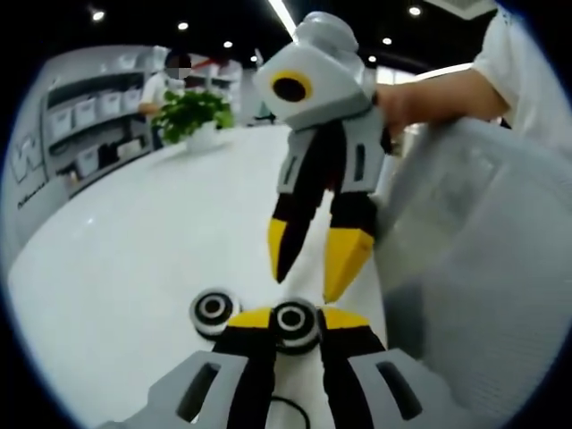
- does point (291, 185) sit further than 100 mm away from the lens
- Yes
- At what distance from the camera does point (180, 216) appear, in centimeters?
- 27.0 cm
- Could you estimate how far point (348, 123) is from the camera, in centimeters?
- 11.9 cm
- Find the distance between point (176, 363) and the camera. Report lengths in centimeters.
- 9.2 cm
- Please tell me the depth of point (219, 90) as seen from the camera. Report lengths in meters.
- 2.996 m
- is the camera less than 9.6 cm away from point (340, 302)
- No
